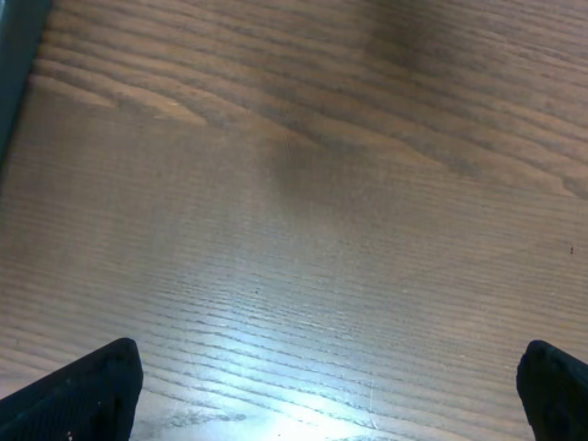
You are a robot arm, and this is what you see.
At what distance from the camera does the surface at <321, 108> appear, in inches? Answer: Approximately 10.3 inches.
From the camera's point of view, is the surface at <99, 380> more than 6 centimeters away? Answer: yes
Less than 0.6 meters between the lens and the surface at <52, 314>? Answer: yes
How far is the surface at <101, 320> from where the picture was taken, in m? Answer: I'd estimate 0.268 meters.
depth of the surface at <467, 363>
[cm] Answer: 25.7 centimeters from the camera.
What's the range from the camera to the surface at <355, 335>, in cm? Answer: Roughly 26.0 centimeters.
